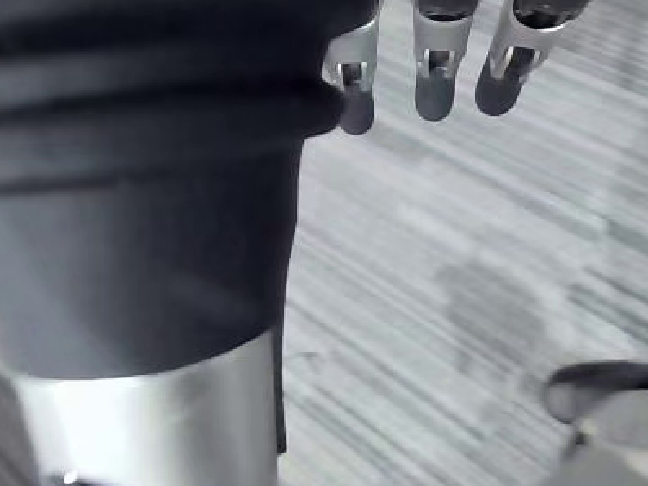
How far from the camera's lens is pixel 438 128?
62.4 cm

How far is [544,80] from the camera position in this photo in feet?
1.797

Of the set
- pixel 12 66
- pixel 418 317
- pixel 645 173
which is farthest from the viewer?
pixel 418 317

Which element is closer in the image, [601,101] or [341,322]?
[601,101]

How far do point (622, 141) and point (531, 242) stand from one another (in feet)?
0.489

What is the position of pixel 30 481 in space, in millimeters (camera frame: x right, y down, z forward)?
(-476, 389, 889)

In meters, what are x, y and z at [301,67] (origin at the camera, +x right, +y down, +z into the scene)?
(-0.003, -0.020, 0.055)

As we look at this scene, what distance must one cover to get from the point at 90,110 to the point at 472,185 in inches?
23.23

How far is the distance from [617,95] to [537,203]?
14.6cm

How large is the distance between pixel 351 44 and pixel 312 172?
0.591 metres

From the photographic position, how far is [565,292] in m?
0.534

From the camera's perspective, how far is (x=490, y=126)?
1.916 ft

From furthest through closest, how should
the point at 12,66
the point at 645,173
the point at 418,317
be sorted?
the point at 418,317 → the point at 645,173 → the point at 12,66

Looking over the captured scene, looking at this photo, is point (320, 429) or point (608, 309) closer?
point (608, 309)

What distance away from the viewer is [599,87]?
515 millimetres

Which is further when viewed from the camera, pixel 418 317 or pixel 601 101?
pixel 418 317

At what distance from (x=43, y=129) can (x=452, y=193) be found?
59.7cm

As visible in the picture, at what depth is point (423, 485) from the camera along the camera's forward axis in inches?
24.76

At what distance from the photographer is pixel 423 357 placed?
630mm

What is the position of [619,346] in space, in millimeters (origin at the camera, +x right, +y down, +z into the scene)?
(316, 112, 504)

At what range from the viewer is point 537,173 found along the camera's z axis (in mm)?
551

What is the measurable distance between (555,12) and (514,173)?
0.482 metres

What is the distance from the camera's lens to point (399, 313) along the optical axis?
0.652 m
